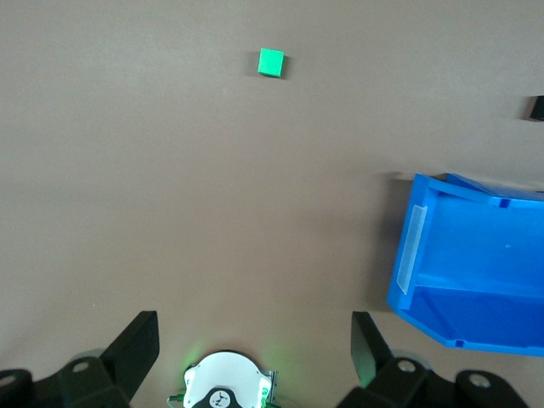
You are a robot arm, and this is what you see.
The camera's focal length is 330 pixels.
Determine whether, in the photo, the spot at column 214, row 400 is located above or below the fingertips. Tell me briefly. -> In the photo, the spot at column 214, row 400 is below the fingertips.
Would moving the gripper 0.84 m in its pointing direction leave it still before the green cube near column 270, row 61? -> No.
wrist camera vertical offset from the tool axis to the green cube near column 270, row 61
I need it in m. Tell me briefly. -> 0.253 m up in the wrist view.
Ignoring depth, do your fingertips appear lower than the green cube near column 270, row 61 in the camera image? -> Yes.
